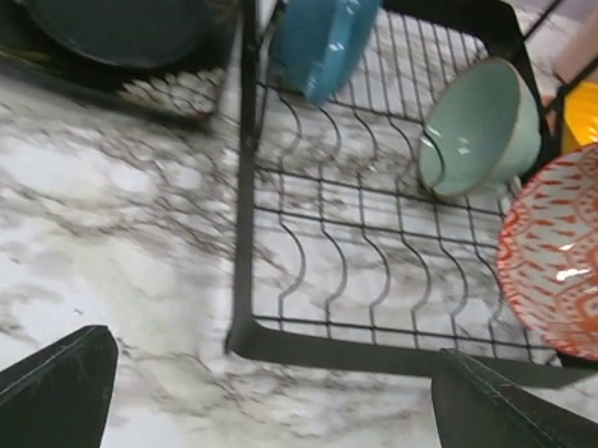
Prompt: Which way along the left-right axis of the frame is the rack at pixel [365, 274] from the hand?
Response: Right.

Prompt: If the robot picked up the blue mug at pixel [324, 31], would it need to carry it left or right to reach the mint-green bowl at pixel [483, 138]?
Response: Right.

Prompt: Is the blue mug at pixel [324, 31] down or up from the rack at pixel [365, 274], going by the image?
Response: Up.

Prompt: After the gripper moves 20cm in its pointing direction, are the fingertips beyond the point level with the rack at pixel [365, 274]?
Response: No.

